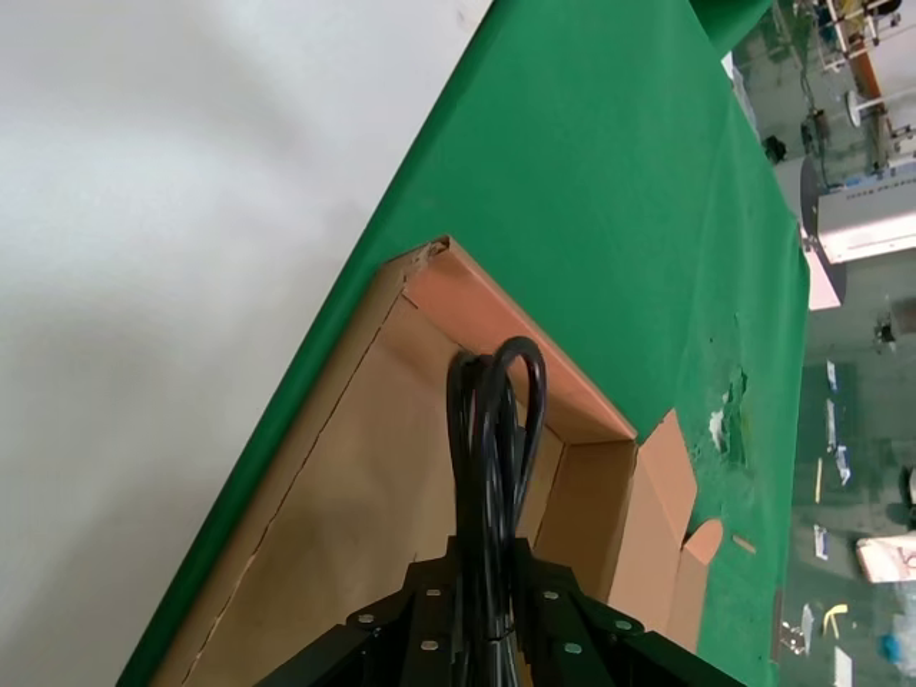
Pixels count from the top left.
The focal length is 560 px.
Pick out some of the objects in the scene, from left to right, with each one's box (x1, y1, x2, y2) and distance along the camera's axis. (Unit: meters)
green cloth: [122, 0, 807, 686], 0.450 m
cardboard box: [155, 239, 721, 686], 0.257 m

